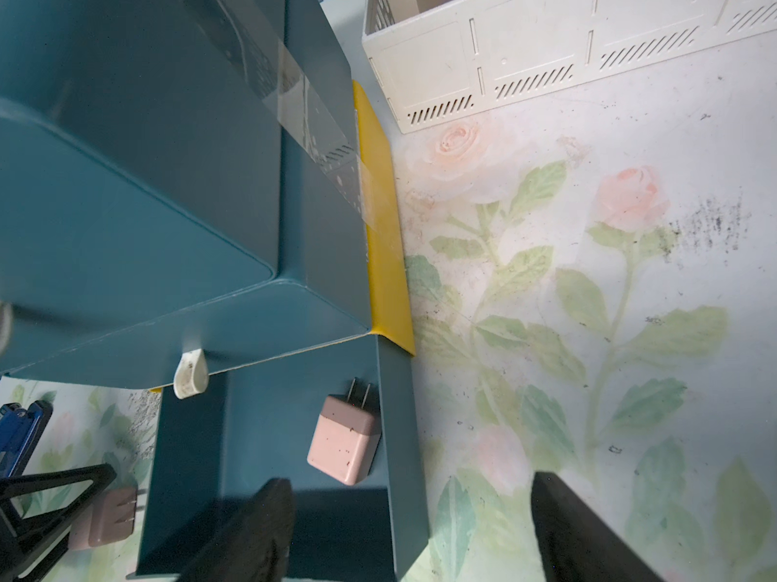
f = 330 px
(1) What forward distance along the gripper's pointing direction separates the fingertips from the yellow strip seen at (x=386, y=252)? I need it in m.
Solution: About 0.158 meters.
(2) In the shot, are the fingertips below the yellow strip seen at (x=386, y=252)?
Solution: Yes.
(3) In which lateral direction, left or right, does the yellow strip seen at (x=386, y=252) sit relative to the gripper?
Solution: Left for the yellow strip seen at (x=386, y=252).
